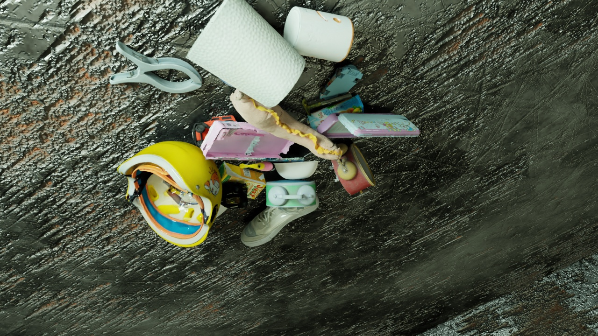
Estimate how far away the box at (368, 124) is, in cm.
95.7
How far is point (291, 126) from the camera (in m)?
0.825
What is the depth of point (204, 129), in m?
0.882
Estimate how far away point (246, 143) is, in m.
0.864
